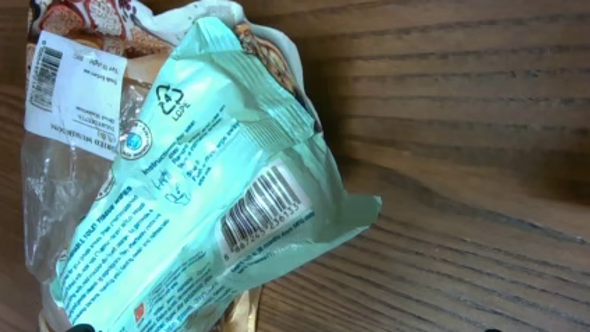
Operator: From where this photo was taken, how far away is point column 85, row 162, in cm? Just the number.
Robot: 17.7
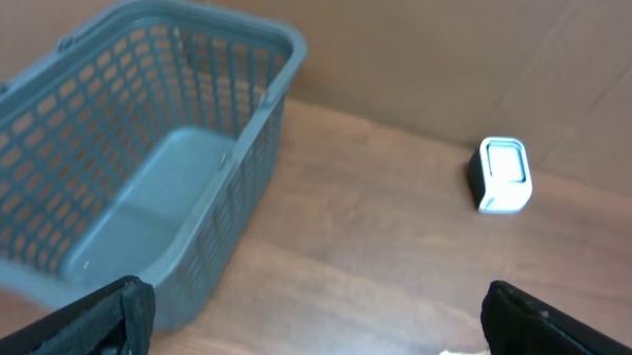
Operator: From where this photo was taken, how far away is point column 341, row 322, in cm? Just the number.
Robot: 52.0
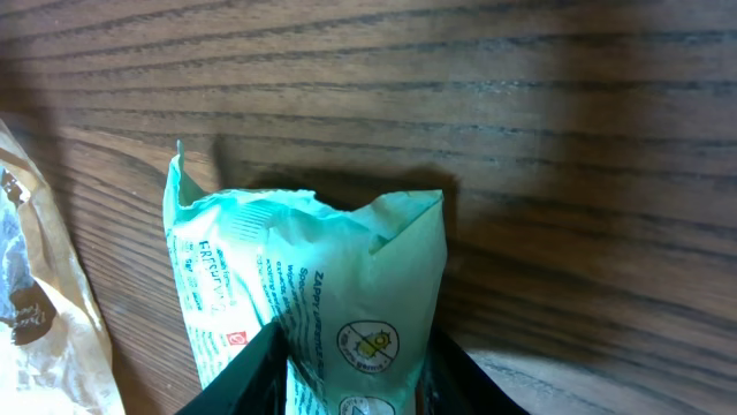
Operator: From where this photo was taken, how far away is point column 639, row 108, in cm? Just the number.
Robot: 6.5
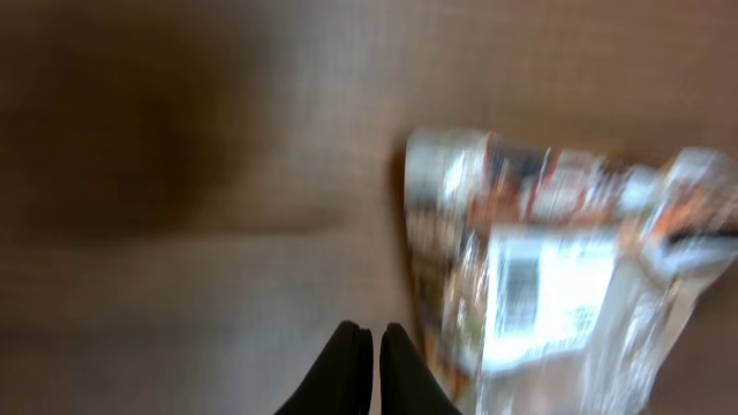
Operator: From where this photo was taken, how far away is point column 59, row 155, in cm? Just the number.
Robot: 9.4
